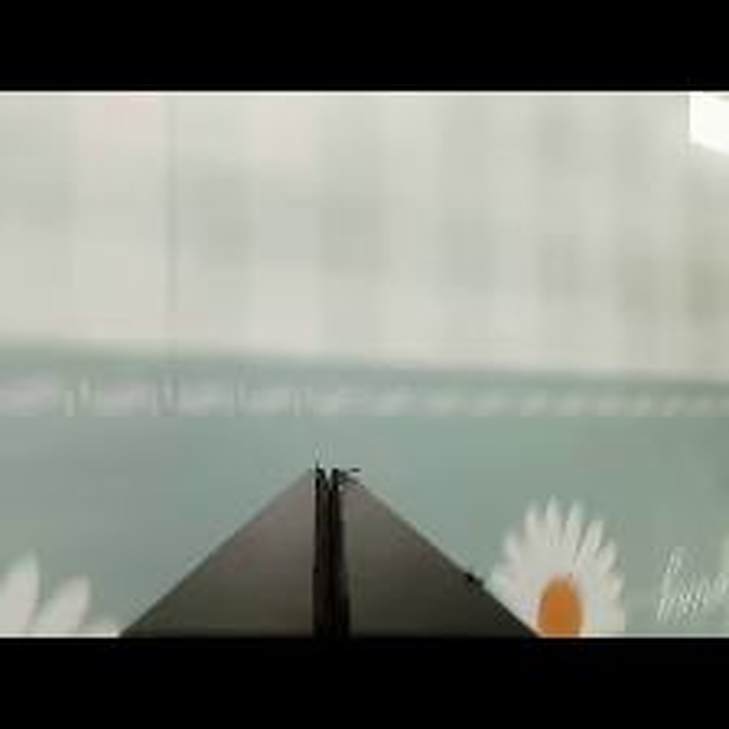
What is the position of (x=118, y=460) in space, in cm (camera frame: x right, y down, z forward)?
(-8.7, 3.3, 30.8)

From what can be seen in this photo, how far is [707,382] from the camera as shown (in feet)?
1.787

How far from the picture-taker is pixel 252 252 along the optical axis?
0.346 m

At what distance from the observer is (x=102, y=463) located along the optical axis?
304 millimetres

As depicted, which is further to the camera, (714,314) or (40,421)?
(714,314)

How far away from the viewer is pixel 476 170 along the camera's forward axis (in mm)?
428

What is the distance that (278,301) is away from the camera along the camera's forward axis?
1.158 ft

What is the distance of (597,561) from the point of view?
463 mm

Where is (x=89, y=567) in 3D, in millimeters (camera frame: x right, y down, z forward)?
(-96, 73, 299)

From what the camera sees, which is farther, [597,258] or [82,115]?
[597,258]

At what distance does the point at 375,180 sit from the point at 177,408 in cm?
15.4

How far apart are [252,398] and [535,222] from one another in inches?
8.38

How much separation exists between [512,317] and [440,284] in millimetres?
55

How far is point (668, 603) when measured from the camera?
0.497m

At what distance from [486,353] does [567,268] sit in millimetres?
88

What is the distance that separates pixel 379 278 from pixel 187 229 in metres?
0.103

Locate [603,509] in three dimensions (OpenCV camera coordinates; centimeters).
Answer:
(15.9, 8.0, 47.1)

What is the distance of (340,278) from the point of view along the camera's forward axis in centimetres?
37.3

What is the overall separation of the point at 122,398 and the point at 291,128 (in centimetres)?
14.7

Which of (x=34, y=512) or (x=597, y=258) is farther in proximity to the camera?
(x=597, y=258)

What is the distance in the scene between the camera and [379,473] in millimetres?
379
